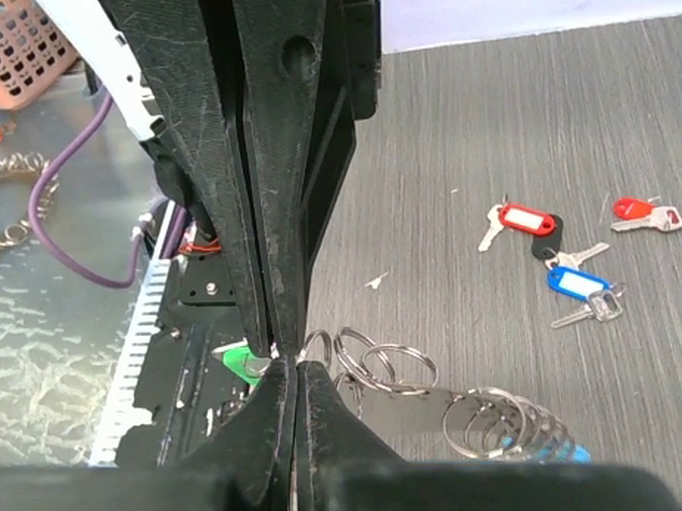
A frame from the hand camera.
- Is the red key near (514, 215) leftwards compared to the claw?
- No.
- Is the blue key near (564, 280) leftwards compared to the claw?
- No.
